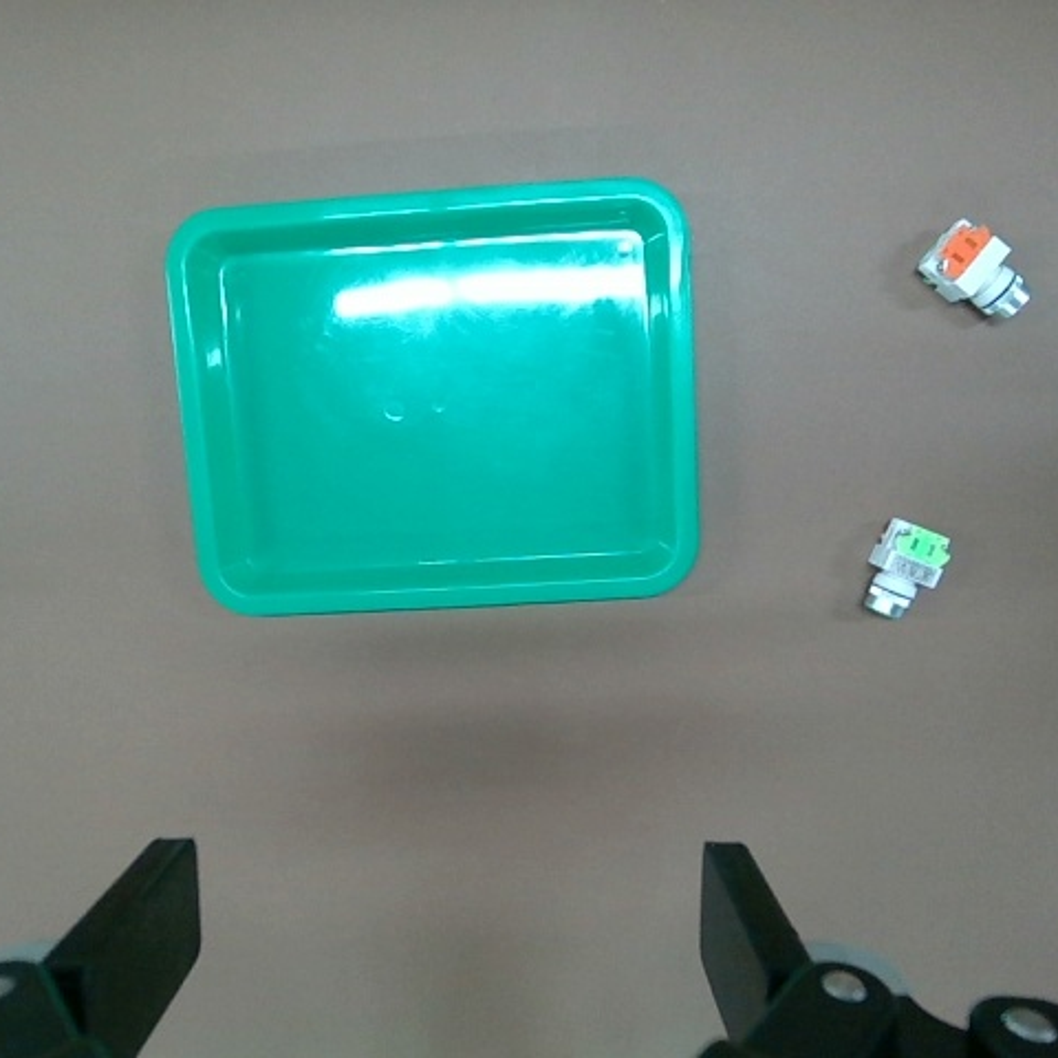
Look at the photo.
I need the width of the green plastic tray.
Around 12.9 inches
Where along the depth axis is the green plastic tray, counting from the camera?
Around 22.5 inches
